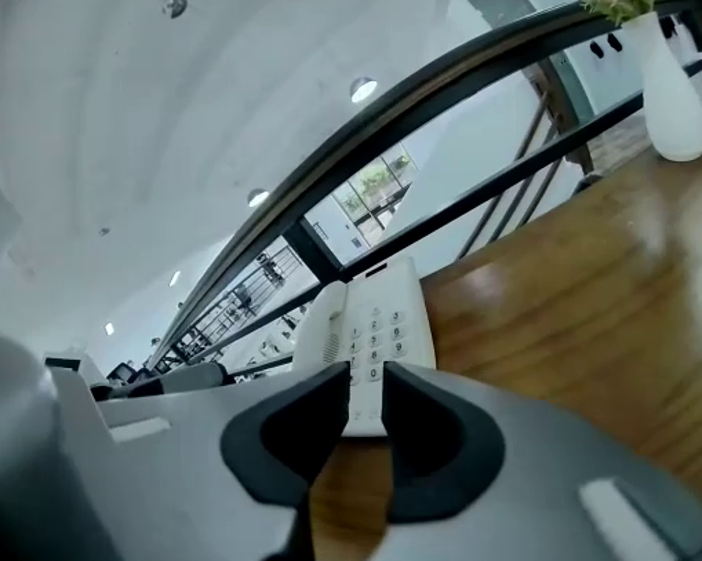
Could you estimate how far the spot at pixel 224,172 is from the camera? 407.7 centimetres
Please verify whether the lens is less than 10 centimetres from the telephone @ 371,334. nope
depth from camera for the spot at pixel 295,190 49.1 centimetres
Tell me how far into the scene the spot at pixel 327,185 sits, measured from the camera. 47.8 centimetres
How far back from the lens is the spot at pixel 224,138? 344.6 centimetres
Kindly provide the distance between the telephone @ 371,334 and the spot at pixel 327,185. 37.1 centimetres
